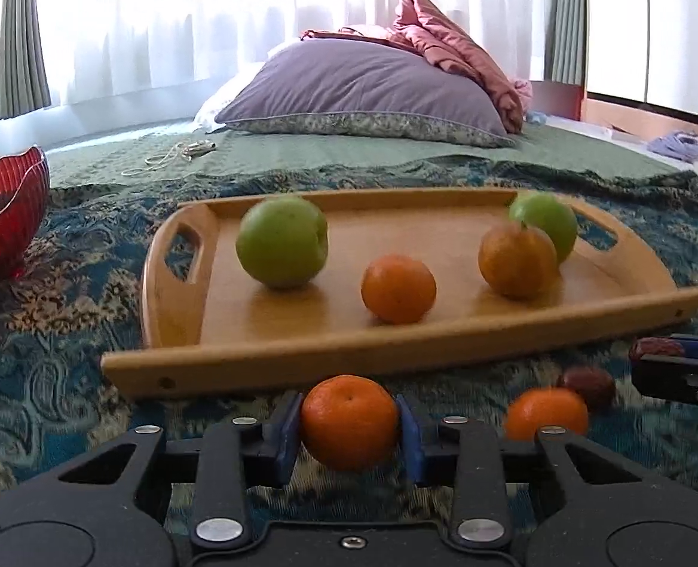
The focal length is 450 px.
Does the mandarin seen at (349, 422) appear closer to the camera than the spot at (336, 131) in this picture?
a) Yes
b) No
a)
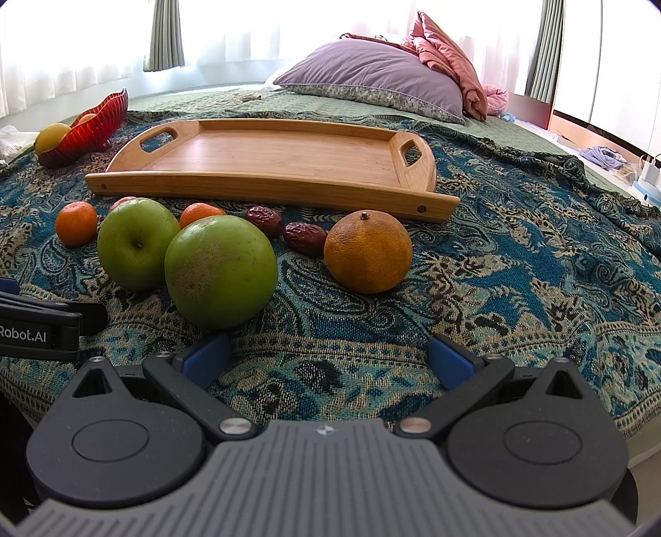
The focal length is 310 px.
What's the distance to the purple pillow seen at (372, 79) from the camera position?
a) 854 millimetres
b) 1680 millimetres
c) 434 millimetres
a)
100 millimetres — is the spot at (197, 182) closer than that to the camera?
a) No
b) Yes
a)
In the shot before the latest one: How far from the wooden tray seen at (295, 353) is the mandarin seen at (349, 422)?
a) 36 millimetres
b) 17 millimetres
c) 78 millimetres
c)
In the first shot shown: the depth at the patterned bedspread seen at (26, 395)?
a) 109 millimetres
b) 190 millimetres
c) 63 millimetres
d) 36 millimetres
b)
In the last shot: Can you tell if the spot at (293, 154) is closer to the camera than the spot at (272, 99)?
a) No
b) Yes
b)
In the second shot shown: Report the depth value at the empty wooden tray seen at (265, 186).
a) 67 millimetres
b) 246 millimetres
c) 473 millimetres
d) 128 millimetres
b)
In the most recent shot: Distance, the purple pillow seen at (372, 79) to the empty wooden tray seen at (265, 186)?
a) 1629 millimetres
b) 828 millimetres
b)
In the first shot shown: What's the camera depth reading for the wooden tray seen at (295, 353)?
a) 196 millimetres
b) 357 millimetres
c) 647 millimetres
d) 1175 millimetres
a)
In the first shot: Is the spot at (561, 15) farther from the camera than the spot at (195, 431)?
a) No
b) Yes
b)
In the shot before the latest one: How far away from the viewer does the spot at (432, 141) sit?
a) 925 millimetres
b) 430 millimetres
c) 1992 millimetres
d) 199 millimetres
a)
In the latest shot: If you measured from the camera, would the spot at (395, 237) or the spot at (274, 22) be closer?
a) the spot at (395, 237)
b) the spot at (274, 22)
a)
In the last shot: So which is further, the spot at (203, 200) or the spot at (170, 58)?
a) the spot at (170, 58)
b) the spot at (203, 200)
a)
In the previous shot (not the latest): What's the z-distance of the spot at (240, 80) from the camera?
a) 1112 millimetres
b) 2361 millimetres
a)
